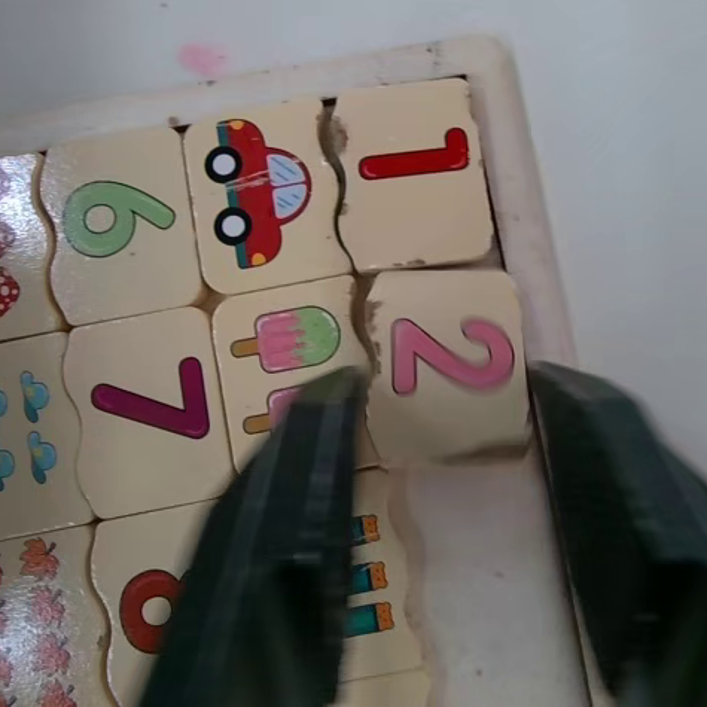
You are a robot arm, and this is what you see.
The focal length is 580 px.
The estimated width of the tile at column 115, row 197 is 2.6 centimeters.
The camera is separated from the tile at column 115, row 197 by 10.9 centimeters.
